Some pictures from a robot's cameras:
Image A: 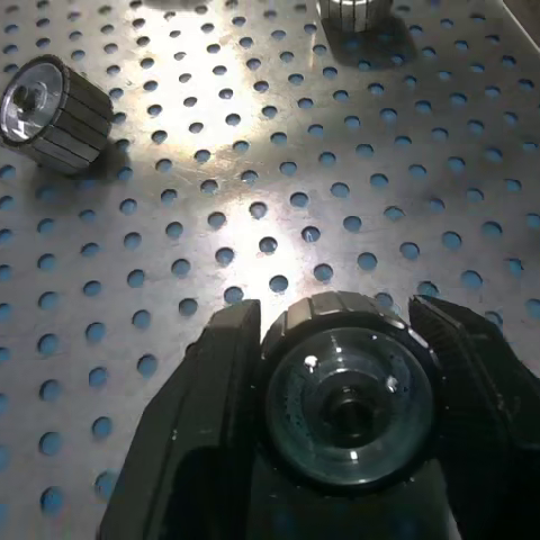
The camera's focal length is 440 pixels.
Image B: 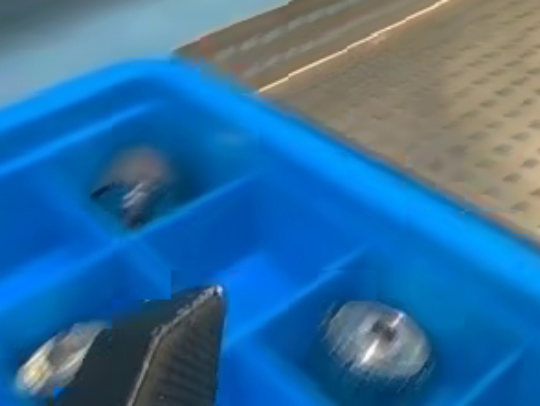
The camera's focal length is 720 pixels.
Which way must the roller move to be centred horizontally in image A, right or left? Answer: right
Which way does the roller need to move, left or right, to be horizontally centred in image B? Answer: left
